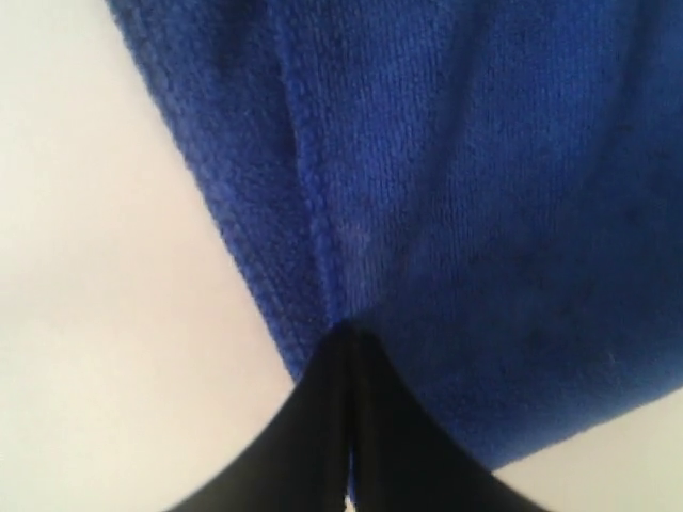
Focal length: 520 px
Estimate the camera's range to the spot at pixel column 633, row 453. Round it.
7 inches
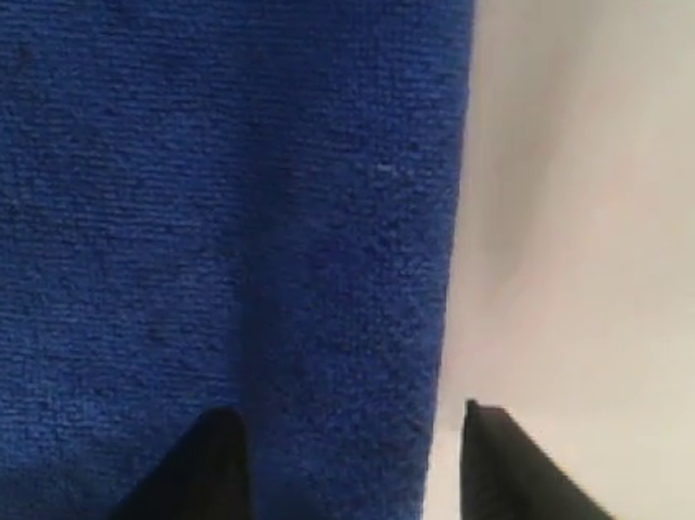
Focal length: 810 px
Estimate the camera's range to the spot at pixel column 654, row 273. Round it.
5 inches
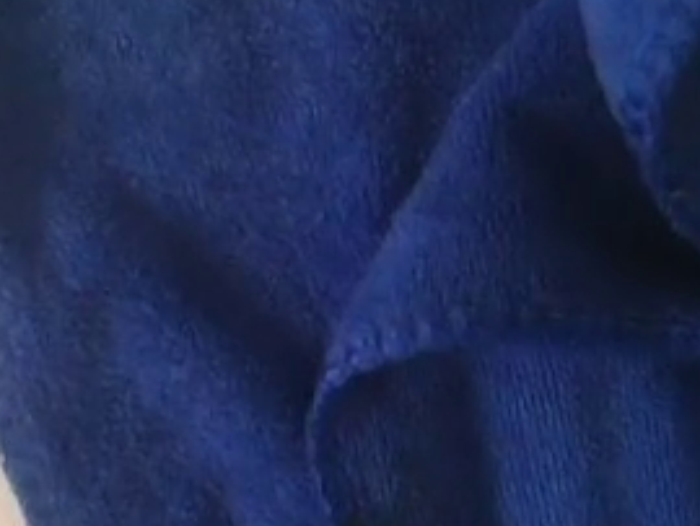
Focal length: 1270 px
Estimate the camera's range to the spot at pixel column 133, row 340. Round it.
7 inches
